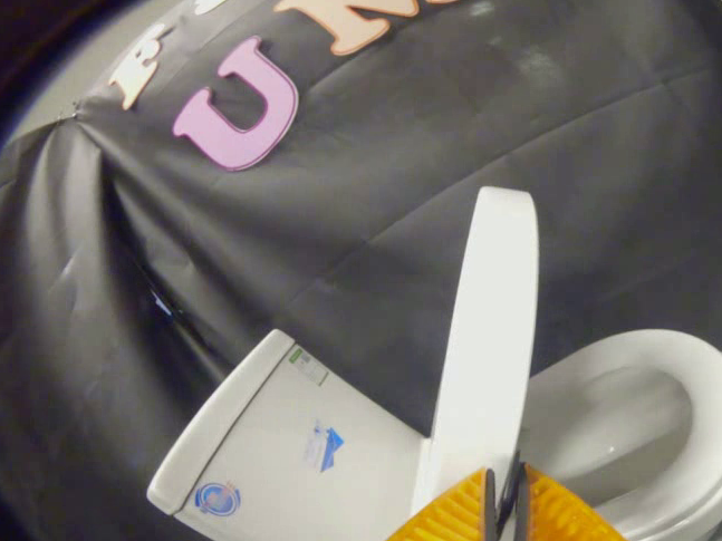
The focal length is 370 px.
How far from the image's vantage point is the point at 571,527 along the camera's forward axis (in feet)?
0.21

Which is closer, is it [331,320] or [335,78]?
[335,78]

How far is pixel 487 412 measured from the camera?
0.392 feet

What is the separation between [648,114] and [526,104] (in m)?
0.23

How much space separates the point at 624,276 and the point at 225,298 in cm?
86.1

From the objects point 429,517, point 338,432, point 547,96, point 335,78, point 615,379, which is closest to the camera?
point 429,517

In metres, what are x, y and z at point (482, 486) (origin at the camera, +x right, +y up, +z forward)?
(0.036, -0.084, 0.099)

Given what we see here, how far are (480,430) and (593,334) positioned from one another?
2.318 ft

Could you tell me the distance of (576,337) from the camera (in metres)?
0.67

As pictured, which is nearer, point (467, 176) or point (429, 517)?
point (429, 517)

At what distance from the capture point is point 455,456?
0.12 meters

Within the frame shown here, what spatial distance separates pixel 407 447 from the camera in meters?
0.54

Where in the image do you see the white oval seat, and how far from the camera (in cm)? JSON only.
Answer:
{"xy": [705, 419], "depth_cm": 19.5}

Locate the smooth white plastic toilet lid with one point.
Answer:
[488, 341]

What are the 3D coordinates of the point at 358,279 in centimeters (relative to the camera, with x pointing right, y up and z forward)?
(-0.5, -2.1, 79.4)

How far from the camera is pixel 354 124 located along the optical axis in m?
0.68

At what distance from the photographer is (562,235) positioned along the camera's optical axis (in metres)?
0.62

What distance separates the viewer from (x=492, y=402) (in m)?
0.12

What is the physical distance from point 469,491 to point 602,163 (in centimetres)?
67.7
